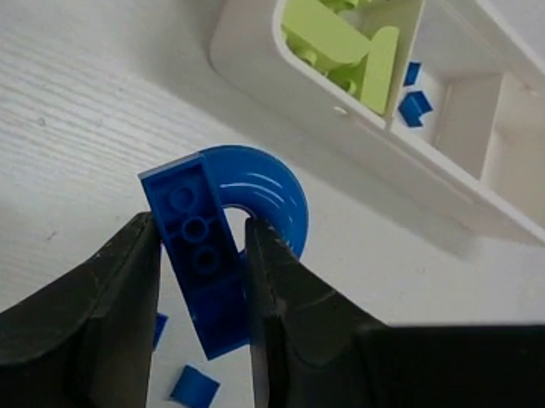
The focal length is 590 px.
In this picture, how far from the camera is point (52, 35), in cm? Digits only. 22.7
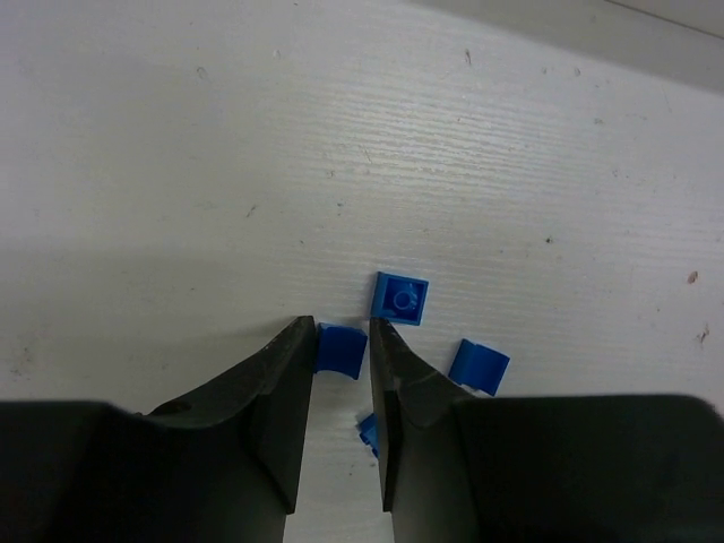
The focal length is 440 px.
In this picture, how far from the camera is point (539, 93), in cm? Digits only. 16.0
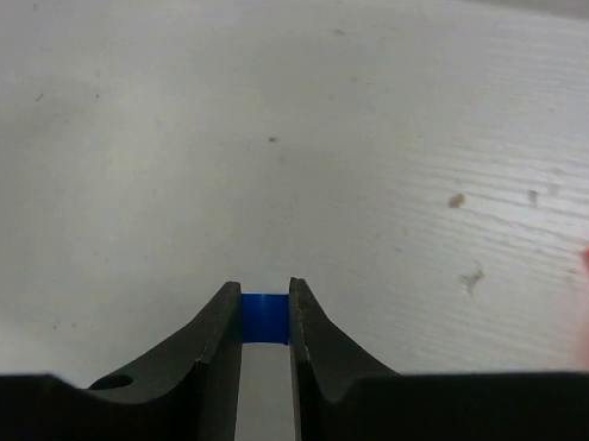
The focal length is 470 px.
In this picture, how far from the camera is point (296, 150), in cm? Digits only. 17.9
